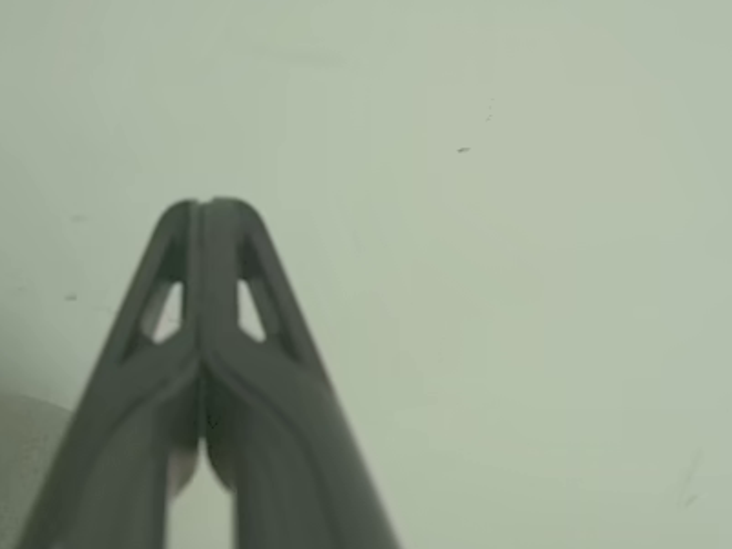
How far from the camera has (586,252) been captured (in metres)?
0.691

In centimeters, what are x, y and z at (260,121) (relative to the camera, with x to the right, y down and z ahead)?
(-7.7, -11.4, 65.1)

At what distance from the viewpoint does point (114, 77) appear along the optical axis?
0.612m

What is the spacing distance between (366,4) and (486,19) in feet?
0.274

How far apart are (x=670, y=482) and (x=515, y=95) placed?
15.62 inches

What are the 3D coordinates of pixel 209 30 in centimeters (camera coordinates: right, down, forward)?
(-10.7, -17.2, 60.2)

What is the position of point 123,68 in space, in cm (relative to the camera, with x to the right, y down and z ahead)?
(-17.1, -14.8, 61.0)

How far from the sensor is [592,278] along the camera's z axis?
703 millimetres

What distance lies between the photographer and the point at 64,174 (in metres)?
0.655

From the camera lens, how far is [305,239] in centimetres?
69.6

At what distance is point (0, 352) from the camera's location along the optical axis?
75.6 centimetres

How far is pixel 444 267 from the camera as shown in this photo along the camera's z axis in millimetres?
704

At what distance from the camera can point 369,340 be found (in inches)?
28.70

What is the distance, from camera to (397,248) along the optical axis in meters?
0.708
